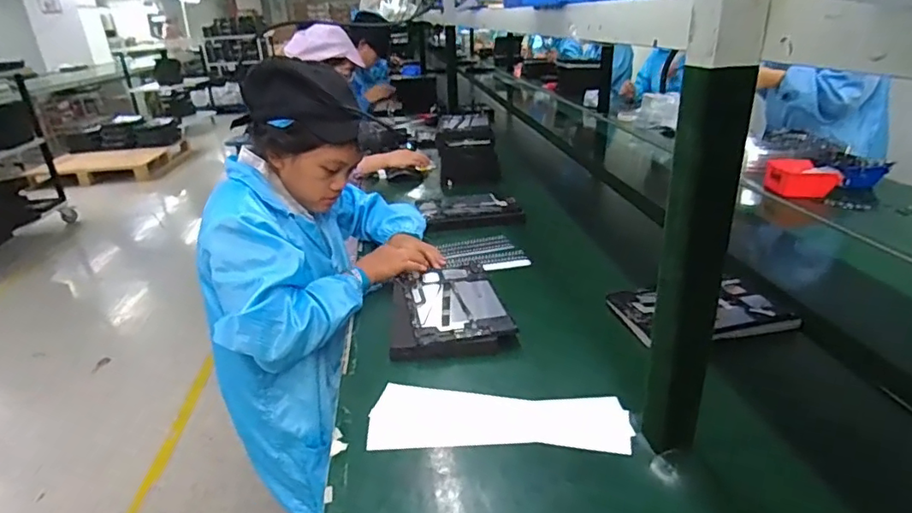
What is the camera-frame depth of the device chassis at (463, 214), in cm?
128.3
